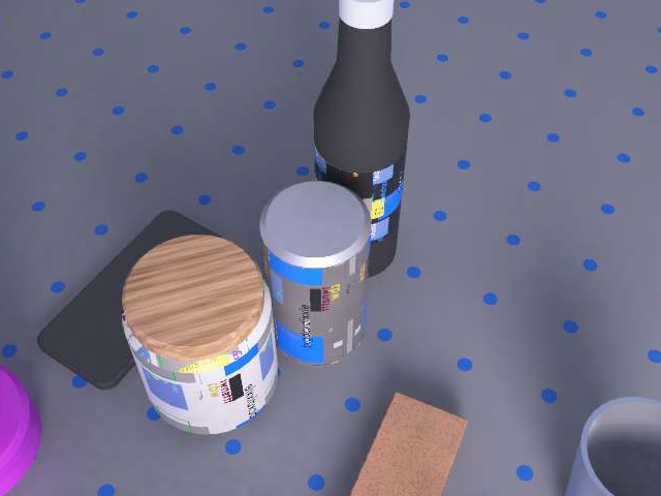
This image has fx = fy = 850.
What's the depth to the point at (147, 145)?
Looks like 27.6in.
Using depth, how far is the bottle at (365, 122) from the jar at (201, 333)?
It comes to 6.1in.
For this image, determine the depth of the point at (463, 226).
I'd say 25.5in.
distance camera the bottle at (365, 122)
Around 19.7in.
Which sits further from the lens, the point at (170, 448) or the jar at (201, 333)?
That's the point at (170, 448).
